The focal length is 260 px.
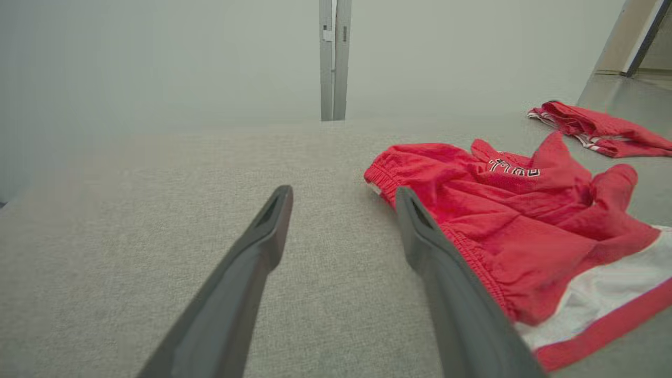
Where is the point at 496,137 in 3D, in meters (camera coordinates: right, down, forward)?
(0.264, -0.070, 0.414)

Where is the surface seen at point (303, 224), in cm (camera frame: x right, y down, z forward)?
(-3.0, 4.2, 24.2)

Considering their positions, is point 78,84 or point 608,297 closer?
point 608,297

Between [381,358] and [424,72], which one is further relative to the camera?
[424,72]

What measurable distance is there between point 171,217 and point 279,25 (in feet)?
1.854

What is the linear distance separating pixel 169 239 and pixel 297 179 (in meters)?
0.138

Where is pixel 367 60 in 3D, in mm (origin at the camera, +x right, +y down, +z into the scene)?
(89, -337, 717)

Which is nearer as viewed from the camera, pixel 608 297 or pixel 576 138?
pixel 608 297

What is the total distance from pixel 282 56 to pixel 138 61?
0.345 meters

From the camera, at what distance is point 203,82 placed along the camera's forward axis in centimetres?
65.6

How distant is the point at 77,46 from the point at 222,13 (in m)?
0.339

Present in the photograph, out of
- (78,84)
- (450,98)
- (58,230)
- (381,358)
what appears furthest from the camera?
(450,98)

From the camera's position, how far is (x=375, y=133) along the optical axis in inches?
16.37

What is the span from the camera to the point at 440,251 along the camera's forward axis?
7.4 cm

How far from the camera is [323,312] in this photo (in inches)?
7.16

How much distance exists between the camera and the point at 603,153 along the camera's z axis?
1.266ft

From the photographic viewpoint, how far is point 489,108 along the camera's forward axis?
2.920 feet

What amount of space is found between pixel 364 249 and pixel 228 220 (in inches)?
5.20

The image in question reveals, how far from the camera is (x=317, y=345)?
0.546ft

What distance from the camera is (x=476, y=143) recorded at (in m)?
0.338

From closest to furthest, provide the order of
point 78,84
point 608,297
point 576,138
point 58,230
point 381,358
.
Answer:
point 381,358, point 608,297, point 58,230, point 576,138, point 78,84

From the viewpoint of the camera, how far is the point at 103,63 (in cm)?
58.2

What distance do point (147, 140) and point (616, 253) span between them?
57.3 centimetres
